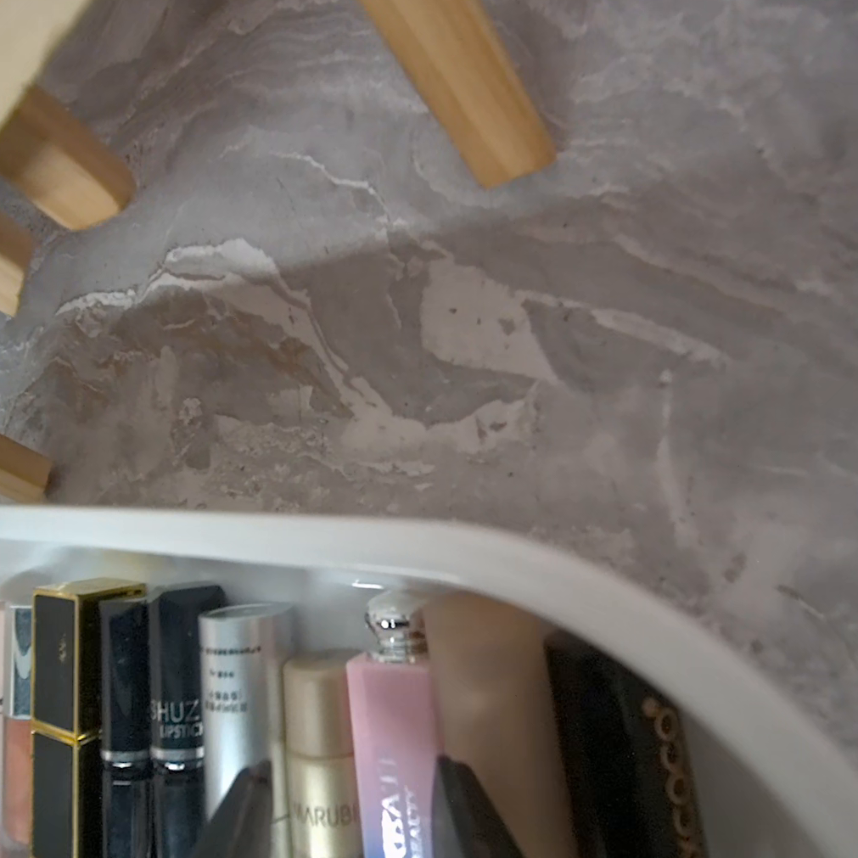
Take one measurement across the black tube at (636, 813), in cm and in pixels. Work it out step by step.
Actual span ≈ 1.9 cm
Edges: (573, 826), (697, 802)
Apparent span = √((697 - 573)² + (826 - 802)²) = 126 px
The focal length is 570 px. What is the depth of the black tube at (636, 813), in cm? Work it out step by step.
Distance from the camera = focal length · actual span / apparent span = 570 · 1.9 / 126 = 8.6 cm
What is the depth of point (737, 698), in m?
0.05
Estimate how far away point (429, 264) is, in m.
0.13
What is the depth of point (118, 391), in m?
0.19
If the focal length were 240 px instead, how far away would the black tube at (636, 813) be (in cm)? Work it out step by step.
Distance from the camera = focal length · actual span / apparent span = 240 · 1.9 / 126 = 3.6 cm
